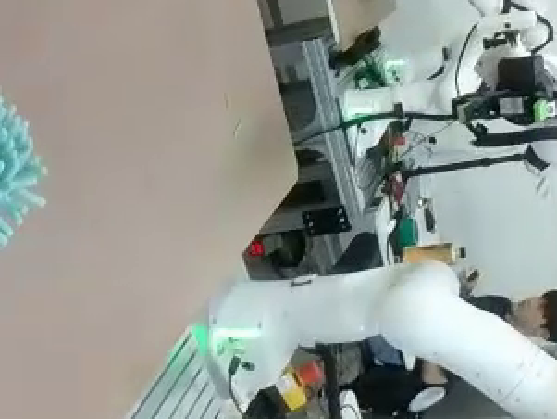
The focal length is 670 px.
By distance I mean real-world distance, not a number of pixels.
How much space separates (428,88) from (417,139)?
0.874 meters

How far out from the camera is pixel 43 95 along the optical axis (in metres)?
0.574

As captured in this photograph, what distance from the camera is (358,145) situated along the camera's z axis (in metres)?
2.164

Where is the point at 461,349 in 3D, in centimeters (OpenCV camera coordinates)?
(27.2, 20.7, 95.9)

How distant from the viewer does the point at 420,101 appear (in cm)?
209.2

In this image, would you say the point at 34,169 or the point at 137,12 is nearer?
the point at 34,169

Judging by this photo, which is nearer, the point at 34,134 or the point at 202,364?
the point at 34,134

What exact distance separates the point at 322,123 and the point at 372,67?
1.332 ft

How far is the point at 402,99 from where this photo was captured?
2111mm

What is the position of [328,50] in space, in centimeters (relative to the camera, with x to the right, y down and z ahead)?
(14.9, -49.6, 206.1)

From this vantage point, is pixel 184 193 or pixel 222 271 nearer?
pixel 184 193

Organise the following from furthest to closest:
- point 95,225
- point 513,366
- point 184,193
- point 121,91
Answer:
point 513,366 > point 184,193 > point 121,91 > point 95,225

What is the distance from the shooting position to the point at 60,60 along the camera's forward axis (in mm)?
600

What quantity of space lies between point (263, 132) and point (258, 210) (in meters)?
0.133

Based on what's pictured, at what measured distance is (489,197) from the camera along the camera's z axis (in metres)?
3.863

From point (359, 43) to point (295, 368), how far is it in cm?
127.9

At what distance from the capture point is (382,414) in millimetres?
2867

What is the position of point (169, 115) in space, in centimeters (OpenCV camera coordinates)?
(-12.9, -11.1, 78.4)

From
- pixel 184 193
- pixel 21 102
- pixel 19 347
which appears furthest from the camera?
pixel 184 193

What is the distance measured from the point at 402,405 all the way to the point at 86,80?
245.6 cm

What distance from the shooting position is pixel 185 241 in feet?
2.589

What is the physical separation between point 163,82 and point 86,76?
15.1 cm

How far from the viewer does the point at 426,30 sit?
3.546 meters
